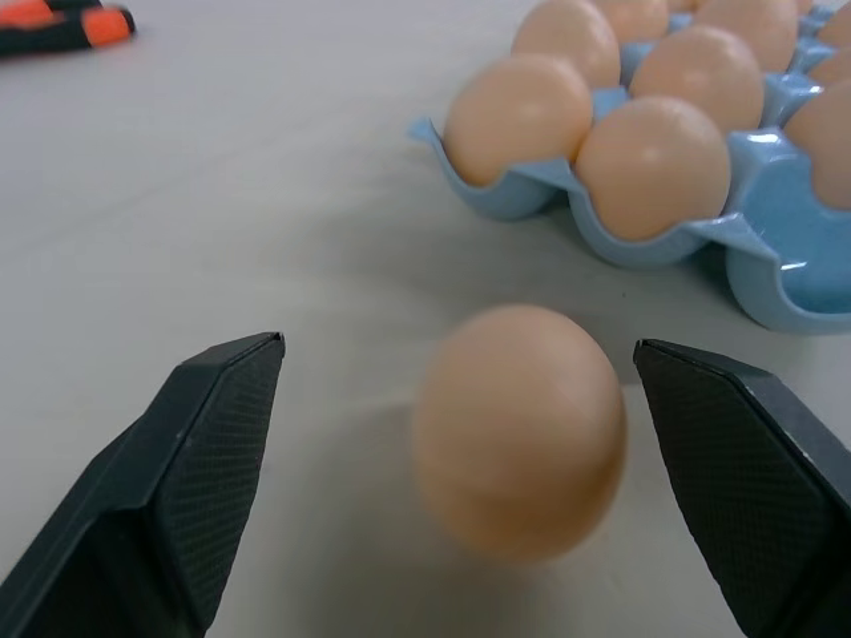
| lens-to-egg seen at [521, 422] distance | 80 millimeters |
| the egg seen at [521, 422] width | 35 millimeters |
